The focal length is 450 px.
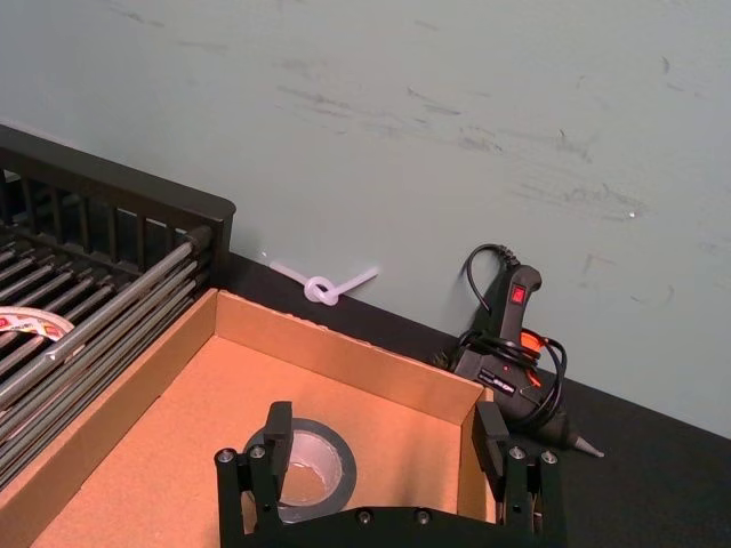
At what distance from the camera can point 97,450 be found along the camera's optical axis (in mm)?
224

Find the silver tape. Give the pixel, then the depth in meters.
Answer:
[303, 468], 0.256 meters

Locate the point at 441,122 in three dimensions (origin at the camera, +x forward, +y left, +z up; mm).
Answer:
(313, -51, 110)

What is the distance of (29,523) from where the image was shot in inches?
7.48

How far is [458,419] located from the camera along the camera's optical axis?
1.013 feet

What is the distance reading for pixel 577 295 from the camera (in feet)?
1.122

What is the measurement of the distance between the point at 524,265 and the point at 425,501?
175mm

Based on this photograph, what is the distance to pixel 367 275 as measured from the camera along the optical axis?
38.6 centimetres

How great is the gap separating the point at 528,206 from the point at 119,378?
28.0 cm

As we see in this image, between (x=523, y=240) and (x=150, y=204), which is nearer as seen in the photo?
(x=150, y=204)

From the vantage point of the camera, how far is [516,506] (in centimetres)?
14.2

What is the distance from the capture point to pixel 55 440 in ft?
0.643

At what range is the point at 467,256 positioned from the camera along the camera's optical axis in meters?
0.354

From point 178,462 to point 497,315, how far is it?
0.736 feet

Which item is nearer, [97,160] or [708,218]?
[708,218]

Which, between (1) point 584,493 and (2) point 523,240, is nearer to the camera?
(1) point 584,493

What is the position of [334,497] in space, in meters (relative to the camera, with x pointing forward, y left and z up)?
(0.222, 0.017, -0.107)

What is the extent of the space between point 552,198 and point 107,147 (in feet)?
1.278
